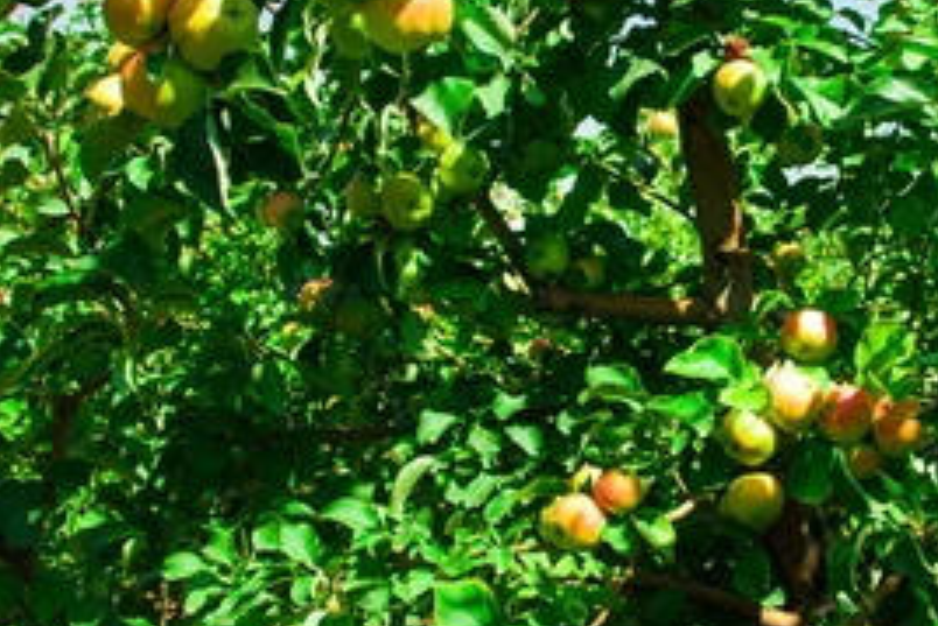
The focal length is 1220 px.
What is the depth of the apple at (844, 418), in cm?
201.6
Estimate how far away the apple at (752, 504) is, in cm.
213.1
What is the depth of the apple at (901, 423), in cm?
202.3
